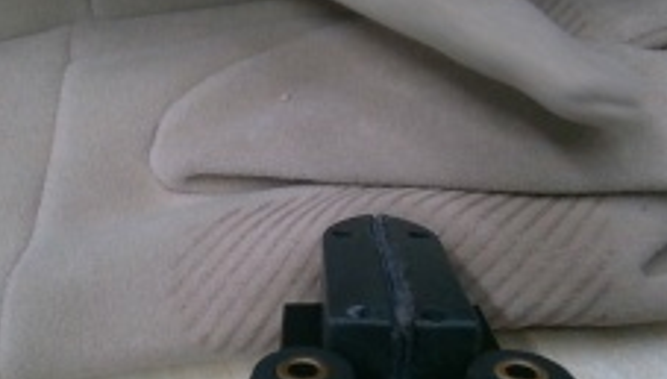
> Determine whether the surface at (230, 42) or the surface at (533, 312) is closer to the camera.
surface at (533, 312)
> If I'm looking through this camera, how far away is the surface at (359, 213) in inches?
4.1
> Estimate the camera's range to the surface at (401, 116). [inches]
4.6
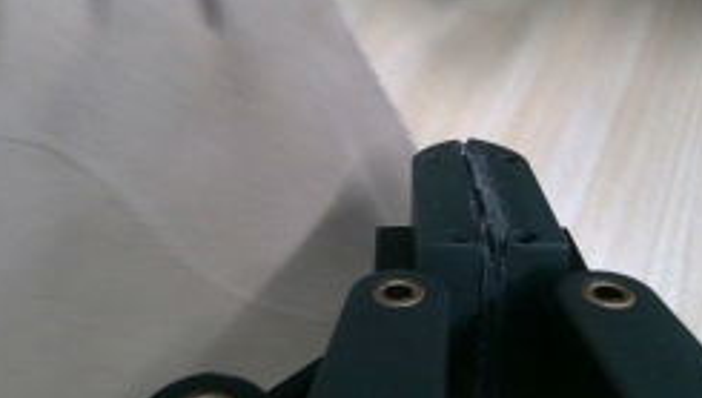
> Determine whether the surface at (141, 259) or the surface at (434, 256) is closer to the camera.
surface at (434, 256)
> If I'm looking through this camera, how far away is the surface at (540, 253) in inches?
3.1
> Estimate the camera's range to the surface at (674, 158). [inches]
7.1
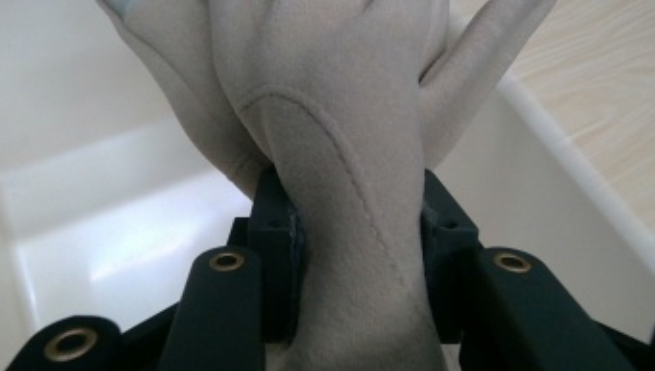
> Determine whether the surface at (461, 164) or the surface at (118, 218) is closer to the camera.
surface at (118, 218)
> If I'm looking through this camera, how far away is the surface at (640, 304) in inches?
11.1
> Estimate the camera's range to the surface at (70, 260). [inches]
9.3
